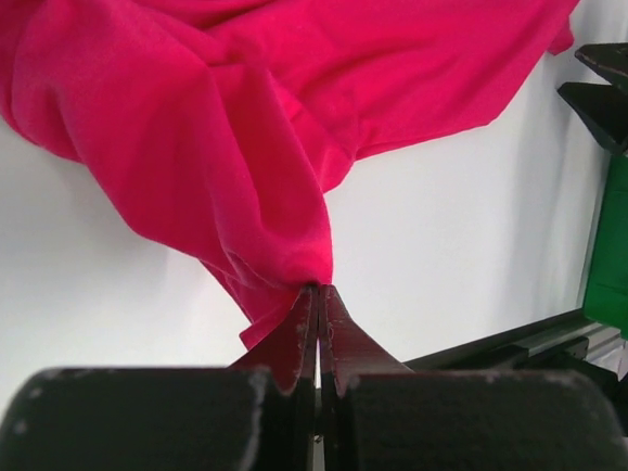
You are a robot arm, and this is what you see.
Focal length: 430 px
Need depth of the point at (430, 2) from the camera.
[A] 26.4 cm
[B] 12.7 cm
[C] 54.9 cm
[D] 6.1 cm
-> [A] 26.4 cm
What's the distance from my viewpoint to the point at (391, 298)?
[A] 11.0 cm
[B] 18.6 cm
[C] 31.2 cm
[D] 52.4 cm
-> [C] 31.2 cm
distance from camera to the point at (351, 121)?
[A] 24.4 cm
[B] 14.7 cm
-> [A] 24.4 cm
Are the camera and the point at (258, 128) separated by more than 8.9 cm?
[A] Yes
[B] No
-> [A] Yes
